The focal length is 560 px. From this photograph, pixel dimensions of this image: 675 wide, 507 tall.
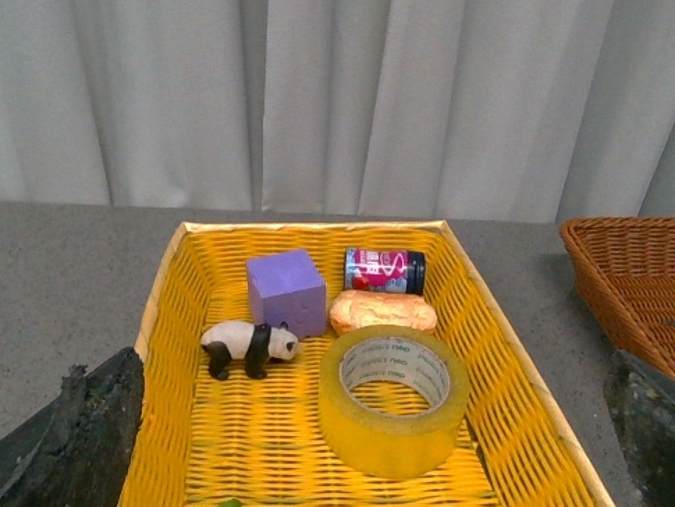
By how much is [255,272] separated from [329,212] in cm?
26.3

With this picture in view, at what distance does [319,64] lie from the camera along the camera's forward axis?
611 mm

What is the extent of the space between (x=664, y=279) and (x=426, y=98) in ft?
1.090

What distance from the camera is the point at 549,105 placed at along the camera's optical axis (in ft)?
2.145

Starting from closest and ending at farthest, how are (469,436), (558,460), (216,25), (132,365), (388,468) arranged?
(132,365) < (558,460) < (388,468) < (469,436) < (216,25)

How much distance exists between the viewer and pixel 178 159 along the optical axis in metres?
0.684

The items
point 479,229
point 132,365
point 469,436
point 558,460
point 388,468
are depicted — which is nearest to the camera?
point 132,365

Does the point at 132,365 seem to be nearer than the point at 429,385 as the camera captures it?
Yes

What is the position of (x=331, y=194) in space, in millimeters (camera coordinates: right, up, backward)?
(-8, 76, -719)

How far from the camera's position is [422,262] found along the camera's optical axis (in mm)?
538

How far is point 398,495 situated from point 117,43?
1.822 ft

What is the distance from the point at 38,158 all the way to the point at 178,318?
35.1 cm

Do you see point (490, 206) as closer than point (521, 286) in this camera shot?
No

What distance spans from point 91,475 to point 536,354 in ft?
1.627

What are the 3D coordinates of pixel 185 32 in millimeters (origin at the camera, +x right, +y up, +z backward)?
(-163, 237, -596)

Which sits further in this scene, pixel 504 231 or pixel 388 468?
pixel 504 231

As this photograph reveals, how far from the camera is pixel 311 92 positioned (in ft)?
2.050

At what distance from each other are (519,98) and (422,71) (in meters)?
0.125

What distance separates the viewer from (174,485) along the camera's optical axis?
35.4 centimetres

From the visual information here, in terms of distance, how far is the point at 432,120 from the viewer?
2.148ft

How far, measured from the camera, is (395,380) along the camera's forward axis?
0.466 meters

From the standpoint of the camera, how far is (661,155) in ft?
2.317

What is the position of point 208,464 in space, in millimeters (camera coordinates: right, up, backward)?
(-91, -149, -384)
